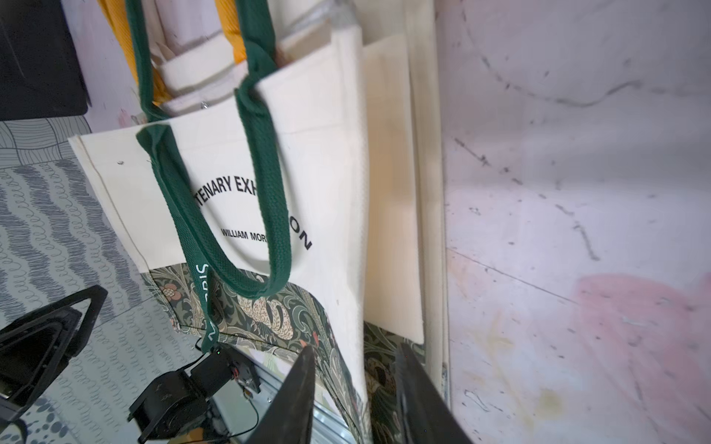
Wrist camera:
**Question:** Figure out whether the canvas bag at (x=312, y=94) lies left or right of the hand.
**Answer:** left

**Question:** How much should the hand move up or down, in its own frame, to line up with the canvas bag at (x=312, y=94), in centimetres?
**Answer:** up: 8.4

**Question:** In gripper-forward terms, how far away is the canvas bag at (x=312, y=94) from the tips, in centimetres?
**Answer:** 5.4

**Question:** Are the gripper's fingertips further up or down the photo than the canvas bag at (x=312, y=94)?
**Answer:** down

